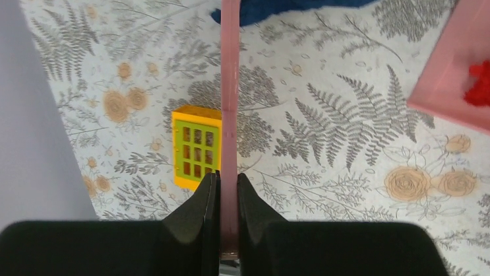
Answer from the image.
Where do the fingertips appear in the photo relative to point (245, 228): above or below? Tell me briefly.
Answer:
In the photo, the fingertips are above point (245, 228).
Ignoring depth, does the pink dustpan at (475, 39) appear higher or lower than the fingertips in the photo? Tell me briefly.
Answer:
The pink dustpan at (475, 39) is higher in the photo.
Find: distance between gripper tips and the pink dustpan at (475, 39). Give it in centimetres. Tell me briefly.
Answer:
approx 23.2 centimetres
